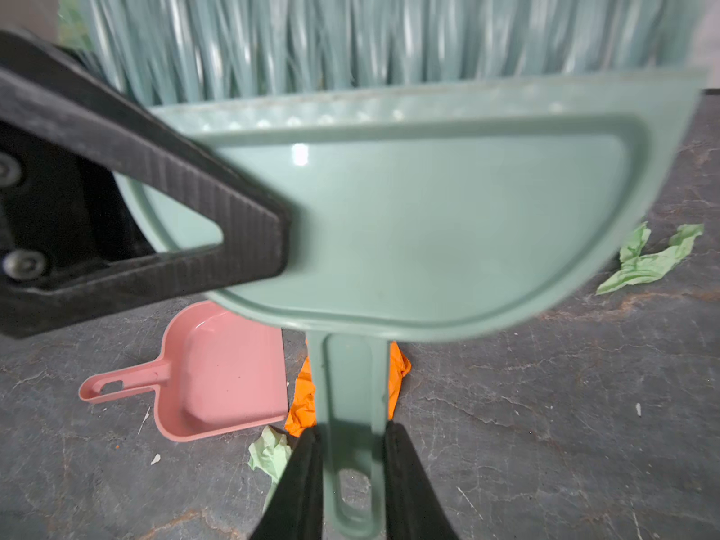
the surface at (678,371) distance from viewpoint: 25.7 centimeters
farther one between the surface at (6,102) and the surface at (652,275): the surface at (652,275)
distance camera to the surface at (140,207): 7.2 centimeters
nearer to lens (the surface at (132,491) / the surface at (334,364)): the surface at (334,364)
